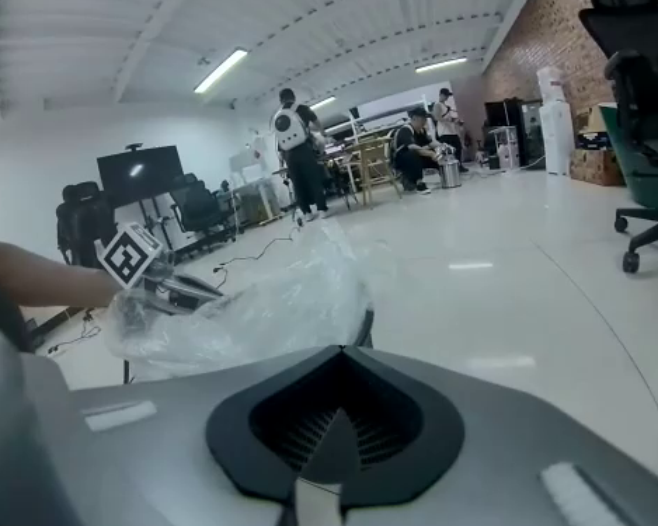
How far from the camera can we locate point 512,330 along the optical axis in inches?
14.63

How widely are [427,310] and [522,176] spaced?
9.061 ft

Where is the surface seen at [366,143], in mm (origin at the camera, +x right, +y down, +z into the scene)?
(378, -1226, 1965)

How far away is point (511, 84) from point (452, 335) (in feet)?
16.198

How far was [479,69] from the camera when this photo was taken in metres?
3.275

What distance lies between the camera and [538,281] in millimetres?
458

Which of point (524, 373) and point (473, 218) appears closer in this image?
point (524, 373)

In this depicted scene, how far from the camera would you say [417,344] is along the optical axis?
0.453 meters

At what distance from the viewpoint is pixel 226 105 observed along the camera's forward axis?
150.03 inches

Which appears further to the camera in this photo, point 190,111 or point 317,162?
point 190,111

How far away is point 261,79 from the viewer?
3.372m

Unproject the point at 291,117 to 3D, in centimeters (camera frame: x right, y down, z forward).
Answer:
(-43.1, -155.4, 197.8)

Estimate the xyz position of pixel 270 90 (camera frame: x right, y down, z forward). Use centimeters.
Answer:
(-142.6, -391.1, 393.5)

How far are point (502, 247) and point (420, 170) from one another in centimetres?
201.6

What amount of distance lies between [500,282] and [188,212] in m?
3.446

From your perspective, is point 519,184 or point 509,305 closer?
point 509,305

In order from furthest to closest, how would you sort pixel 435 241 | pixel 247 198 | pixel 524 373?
1. pixel 247 198
2. pixel 435 241
3. pixel 524 373

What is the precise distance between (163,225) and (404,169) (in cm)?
351.4

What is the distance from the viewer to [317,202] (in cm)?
245.4

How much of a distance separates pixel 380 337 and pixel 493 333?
267 millimetres

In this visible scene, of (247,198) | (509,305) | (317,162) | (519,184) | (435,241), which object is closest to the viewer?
(509,305)

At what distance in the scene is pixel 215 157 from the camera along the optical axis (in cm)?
372.9

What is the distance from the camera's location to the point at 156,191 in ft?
8.298
